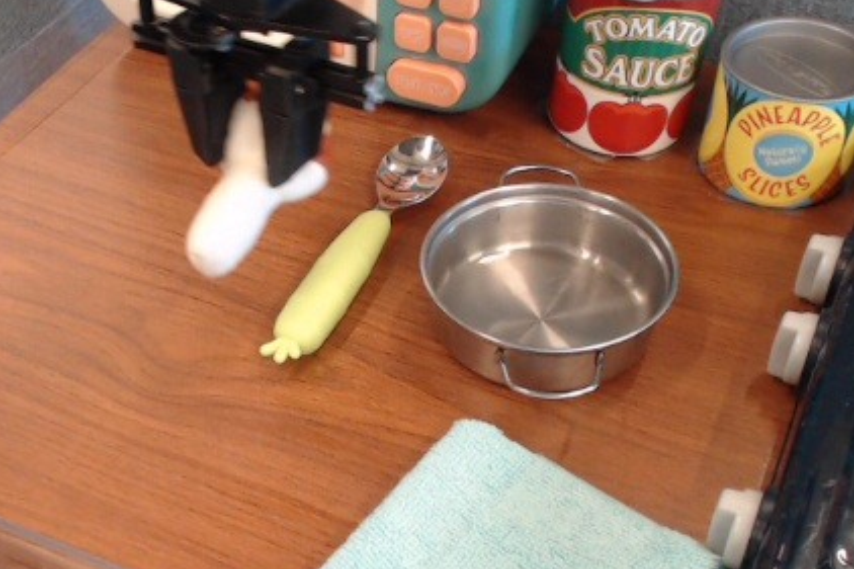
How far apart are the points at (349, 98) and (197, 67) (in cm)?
5.9
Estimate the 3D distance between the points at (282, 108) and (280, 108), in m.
0.001
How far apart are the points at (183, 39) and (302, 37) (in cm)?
4.4
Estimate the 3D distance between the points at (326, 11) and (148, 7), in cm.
7.3
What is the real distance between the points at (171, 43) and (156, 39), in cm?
1.7
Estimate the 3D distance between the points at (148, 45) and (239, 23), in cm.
5.5
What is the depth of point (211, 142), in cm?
46.8
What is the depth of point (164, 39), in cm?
45.6
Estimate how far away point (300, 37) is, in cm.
43.4
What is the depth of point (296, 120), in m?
0.435
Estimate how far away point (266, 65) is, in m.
0.439
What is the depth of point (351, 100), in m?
0.428
